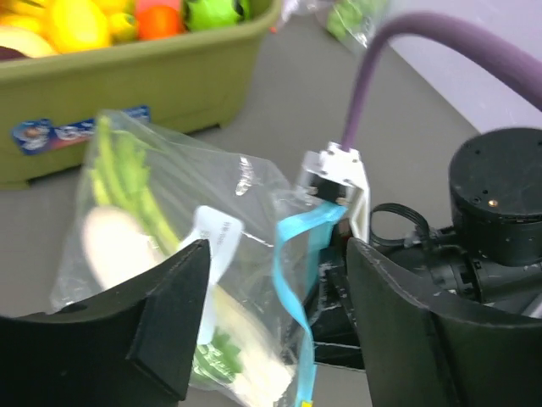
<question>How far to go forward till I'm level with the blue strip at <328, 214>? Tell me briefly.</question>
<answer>Still 0.047 m.</answer>
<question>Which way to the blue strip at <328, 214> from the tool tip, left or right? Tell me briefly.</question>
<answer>Right for the blue strip at <328, 214>.</answer>
